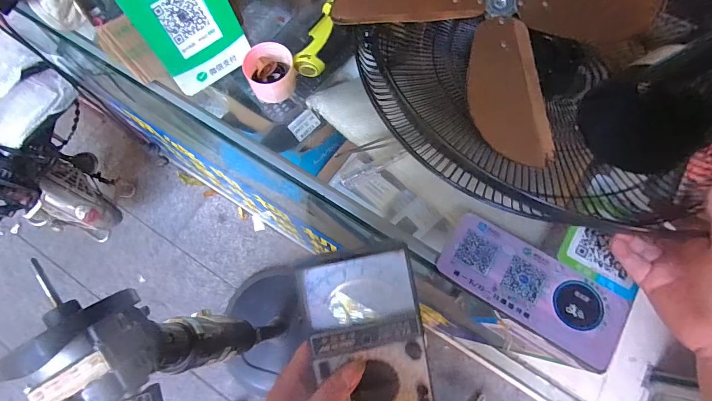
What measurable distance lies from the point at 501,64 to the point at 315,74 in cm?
24.3

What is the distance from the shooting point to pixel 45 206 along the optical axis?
3.313 ft

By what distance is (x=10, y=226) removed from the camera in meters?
1.332

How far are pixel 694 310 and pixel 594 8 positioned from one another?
0.389 metres

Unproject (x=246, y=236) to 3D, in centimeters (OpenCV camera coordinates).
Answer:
(-44.7, 14.2, 144.2)

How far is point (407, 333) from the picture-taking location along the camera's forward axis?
1.134ft

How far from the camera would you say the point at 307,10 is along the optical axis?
0.672 m

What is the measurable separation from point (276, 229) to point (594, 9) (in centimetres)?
120.4

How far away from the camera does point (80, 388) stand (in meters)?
0.297

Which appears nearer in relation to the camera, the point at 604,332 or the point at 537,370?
the point at 604,332

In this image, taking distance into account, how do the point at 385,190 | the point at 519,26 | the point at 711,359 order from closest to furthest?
the point at 711,359
the point at 519,26
the point at 385,190

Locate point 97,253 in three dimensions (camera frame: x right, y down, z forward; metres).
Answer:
(-1.021, 0.211, 1.370)

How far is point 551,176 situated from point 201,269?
4.251 ft

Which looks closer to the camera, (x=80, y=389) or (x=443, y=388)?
(x=80, y=389)

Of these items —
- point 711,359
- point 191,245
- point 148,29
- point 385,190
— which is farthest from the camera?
point 191,245

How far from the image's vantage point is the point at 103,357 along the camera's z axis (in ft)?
0.991

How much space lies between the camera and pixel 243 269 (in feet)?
4.784

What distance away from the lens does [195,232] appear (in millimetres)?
1417

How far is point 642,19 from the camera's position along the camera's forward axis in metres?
0.519

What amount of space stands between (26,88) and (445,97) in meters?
0.911

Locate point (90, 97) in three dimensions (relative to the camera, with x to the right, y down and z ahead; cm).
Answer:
(-68.2, -26.3, 87.3)

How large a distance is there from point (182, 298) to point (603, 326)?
134.8 centimetres

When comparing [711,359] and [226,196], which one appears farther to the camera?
[226,196]
